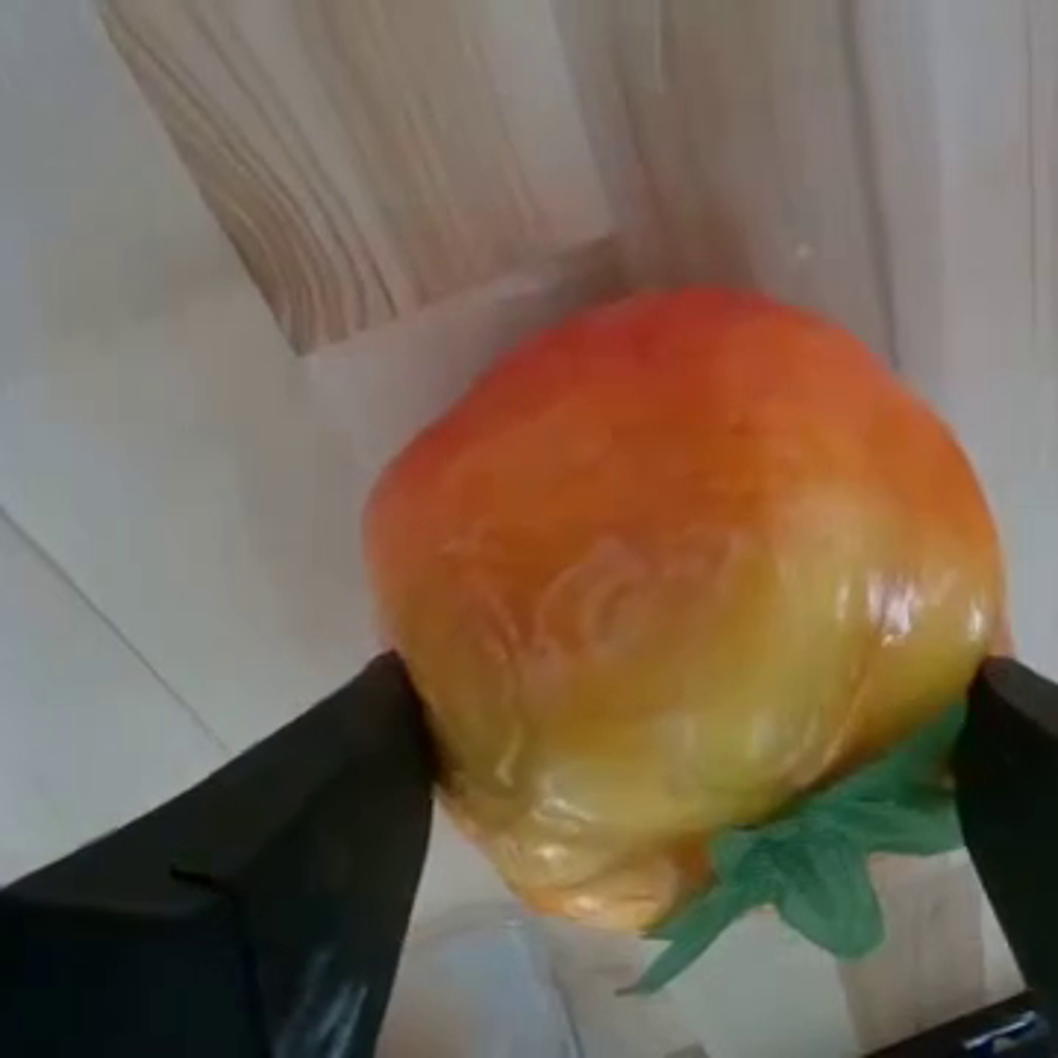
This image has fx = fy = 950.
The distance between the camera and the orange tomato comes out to 3 inches.
